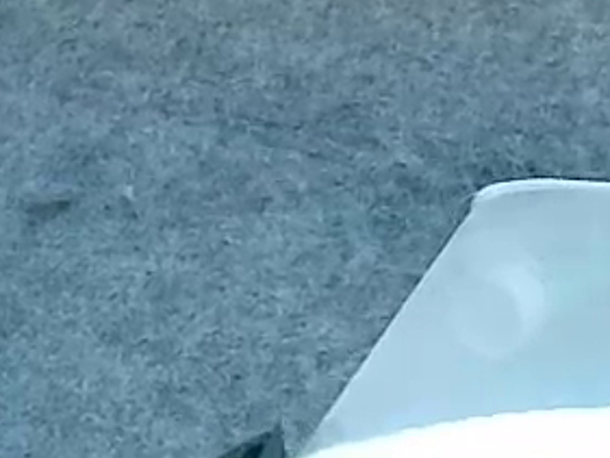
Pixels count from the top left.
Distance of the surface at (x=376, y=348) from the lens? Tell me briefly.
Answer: Around 26.1 centimetres.
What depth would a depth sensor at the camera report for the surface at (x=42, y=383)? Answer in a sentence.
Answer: It's 27.6 centimetres away.
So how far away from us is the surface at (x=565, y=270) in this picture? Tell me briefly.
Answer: Roughly 25.1 centimetres.
